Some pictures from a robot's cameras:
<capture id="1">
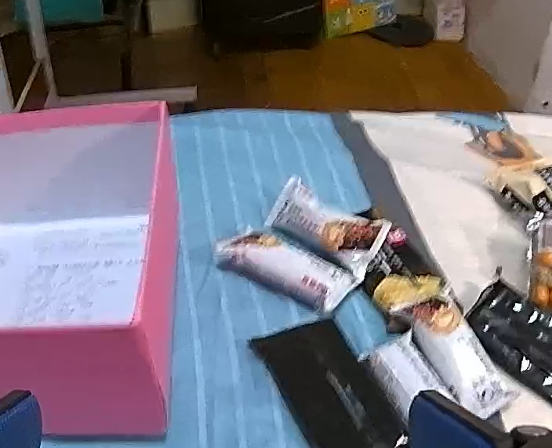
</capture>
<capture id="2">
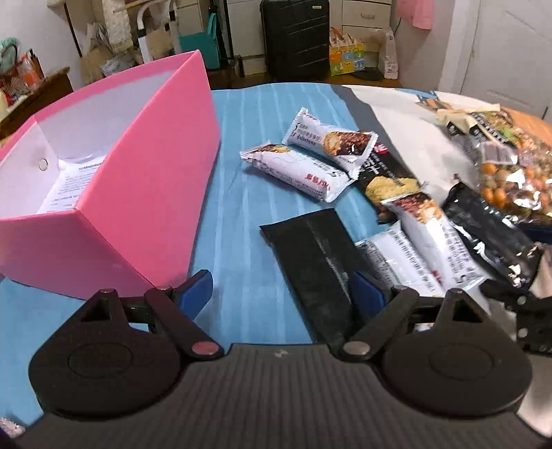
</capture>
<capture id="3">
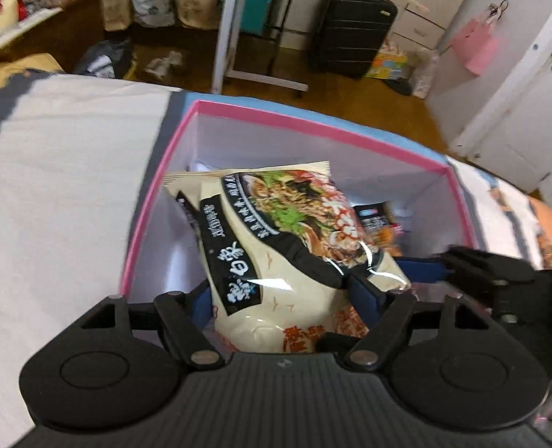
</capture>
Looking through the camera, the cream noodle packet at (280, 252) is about 5.5 inches away.
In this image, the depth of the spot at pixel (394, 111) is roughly 51.7 inches.
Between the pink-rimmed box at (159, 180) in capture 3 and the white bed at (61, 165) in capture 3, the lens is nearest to the pink-rimmed box.
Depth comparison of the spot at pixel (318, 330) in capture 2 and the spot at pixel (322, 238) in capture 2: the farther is the spot at pixel (322, 238) in capture 2.
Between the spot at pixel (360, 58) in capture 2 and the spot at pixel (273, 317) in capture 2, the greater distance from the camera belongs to the spot at pixel (360, 58) in capture 2.
